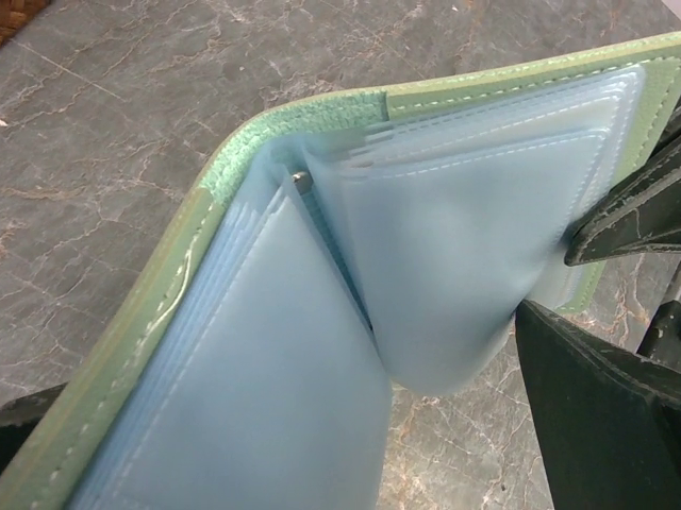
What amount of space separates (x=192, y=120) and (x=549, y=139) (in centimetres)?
21.6

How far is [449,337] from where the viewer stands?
0.13 meters

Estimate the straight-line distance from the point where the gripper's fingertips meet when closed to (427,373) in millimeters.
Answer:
27

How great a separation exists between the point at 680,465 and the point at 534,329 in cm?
6.5

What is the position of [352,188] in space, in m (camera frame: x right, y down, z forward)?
(0.003, -0.012, 0.087)

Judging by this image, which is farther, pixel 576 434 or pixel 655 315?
pixel 655 315

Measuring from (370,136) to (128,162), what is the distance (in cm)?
19.2

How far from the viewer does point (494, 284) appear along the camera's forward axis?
0.384 feet

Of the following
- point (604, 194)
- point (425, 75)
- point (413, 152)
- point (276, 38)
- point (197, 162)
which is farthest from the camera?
point (425, 75)

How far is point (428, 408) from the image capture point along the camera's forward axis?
23.1 centimetres

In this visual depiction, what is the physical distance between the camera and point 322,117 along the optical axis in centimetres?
7.9

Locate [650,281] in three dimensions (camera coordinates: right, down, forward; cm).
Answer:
(22.3, 1.9, 30.8)

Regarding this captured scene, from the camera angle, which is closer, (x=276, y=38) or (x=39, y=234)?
(x=39, y=234)

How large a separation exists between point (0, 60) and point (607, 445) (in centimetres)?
29.6

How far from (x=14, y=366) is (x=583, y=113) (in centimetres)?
21.8

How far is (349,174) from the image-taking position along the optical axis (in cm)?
8.4

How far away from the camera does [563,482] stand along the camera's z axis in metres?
0.10

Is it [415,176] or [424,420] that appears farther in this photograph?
[424,420]

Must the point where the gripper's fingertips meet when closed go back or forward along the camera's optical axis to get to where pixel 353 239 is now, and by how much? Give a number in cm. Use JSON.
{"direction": "back", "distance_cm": 5.0}

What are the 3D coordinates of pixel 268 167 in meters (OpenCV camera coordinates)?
(-0.012, -0.015, 0.082)

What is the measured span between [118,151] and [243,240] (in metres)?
0.19

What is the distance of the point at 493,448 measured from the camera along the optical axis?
0.23 metres

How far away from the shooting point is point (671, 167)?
3.92 inches

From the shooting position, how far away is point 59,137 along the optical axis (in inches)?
9.15

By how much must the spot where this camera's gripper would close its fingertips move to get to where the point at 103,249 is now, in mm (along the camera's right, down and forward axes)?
(-120, -22, 70)

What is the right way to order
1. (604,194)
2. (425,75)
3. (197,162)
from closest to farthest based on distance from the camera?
(604,194) < (197,162) < (425,75)

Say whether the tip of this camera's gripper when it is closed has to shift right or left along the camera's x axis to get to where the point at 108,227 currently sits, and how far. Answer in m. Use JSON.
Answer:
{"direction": "left", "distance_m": 0.120}
